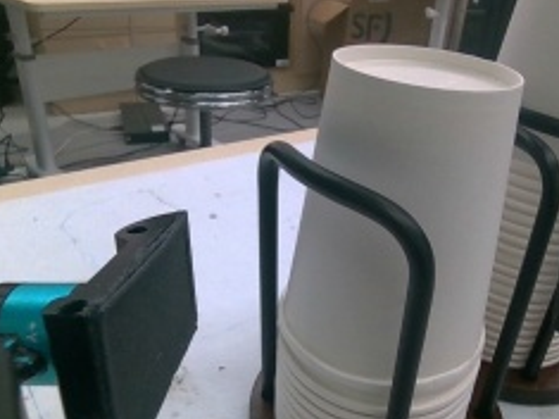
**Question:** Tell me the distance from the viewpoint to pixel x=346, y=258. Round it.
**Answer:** 15 centimetres or so.

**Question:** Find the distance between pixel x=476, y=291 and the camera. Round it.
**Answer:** Its depth is about 16 centimetres.

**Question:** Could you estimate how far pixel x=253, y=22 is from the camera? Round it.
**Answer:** The camera is 286 centimetres from pixel x=253, y=22.

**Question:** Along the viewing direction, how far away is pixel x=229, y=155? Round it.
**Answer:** Estimated at 49 centimetres.

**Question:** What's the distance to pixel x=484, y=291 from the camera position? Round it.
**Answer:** About 16 centimetres from the camera.

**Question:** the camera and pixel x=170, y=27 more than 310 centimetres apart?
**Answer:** no

